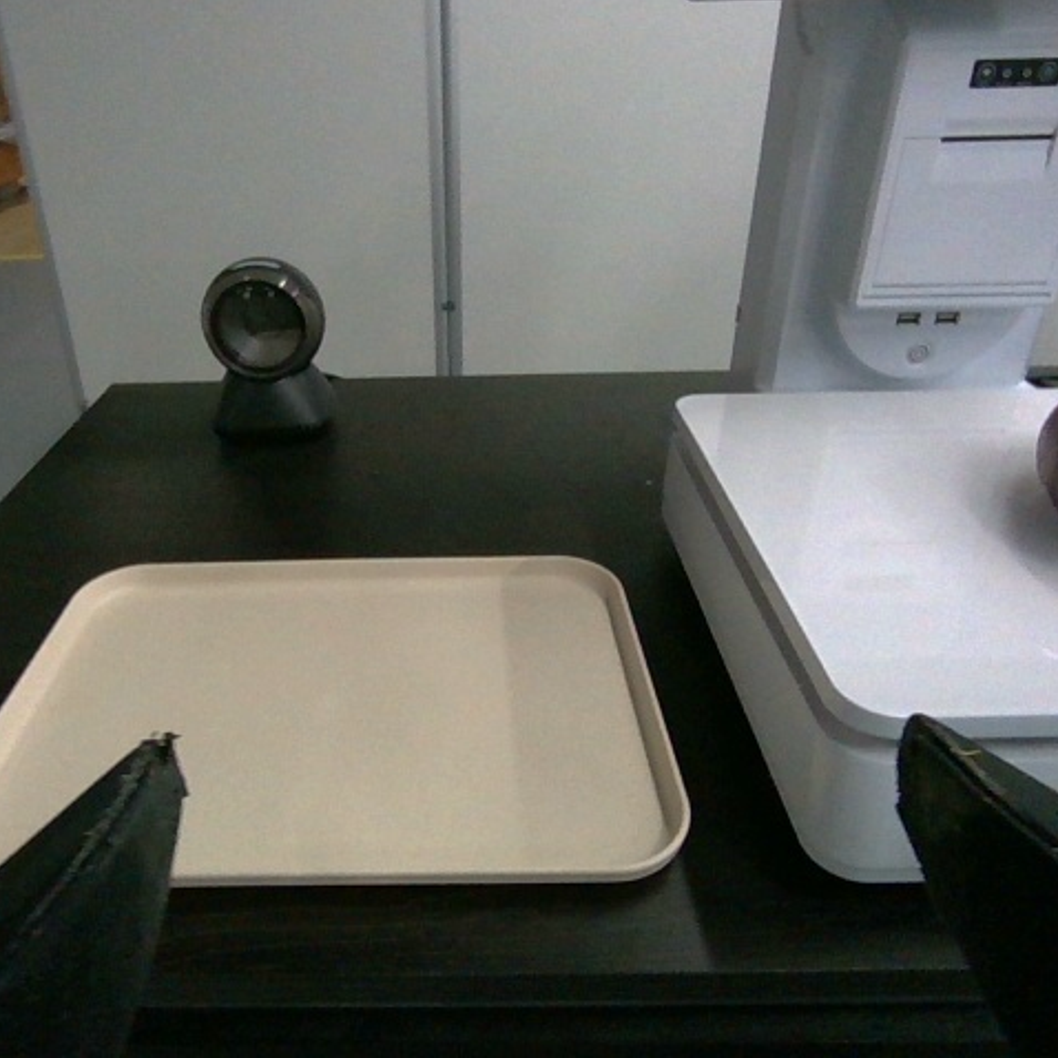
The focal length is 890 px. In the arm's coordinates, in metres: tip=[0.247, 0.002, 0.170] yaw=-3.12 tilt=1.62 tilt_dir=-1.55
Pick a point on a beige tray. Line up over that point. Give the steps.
Beige tray: pixel (386, 720)
Going straight down, the gripper lands: below the image
Offset right in the image: about -0.040 m
Offset up in the image: about 0.256 m
Image right, in the arm's axes = (cos(yaw), sin(yaw)) = (cos(-3.12), sin(-3.12)) = (-1.000, -0.022)
Image up, in the arm's axes = (-sin(yaw), cos(yaw)) = (0.022, -1.000)
Move = offset right * image right + offset up * image up = -0.040 * (-1.000, -0.022) + 0.256 * (0.022, -1.000) = (0.046, -0.255) m
Goal = tip + move = (0.247, 0.002) + (0.046, -0.255) = (0.293, -0.253) m
Length of the move = sqrt(0.046^2 + (-0.255)^2) = 0.259 m
Lined up already (within 0.02 m)? 0.259 >= 0.02, so no
